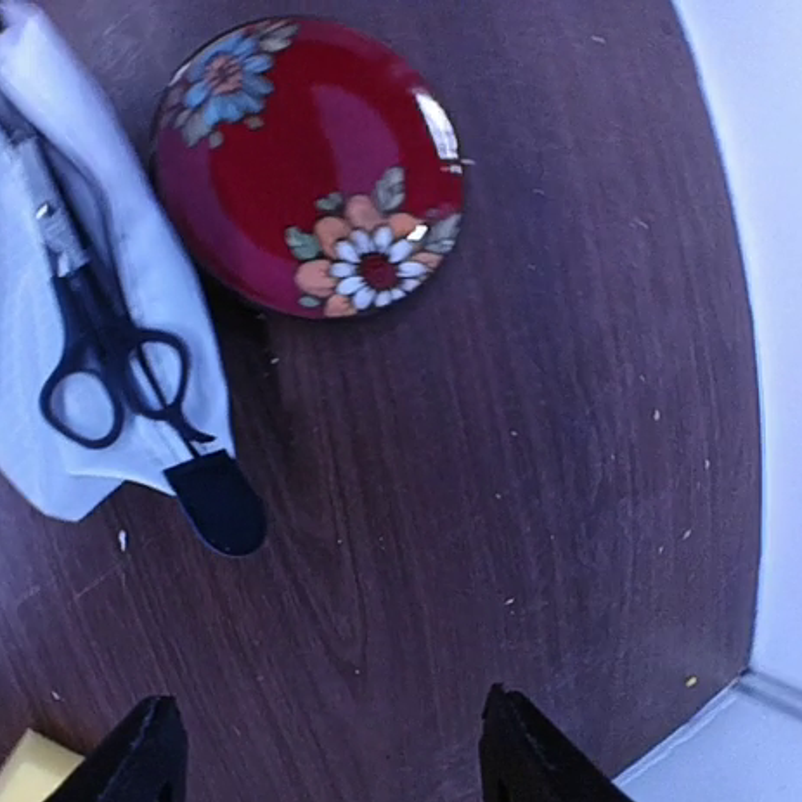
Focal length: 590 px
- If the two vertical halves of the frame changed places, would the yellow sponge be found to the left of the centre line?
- No.
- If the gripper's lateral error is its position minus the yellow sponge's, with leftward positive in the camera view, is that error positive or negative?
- Negative.
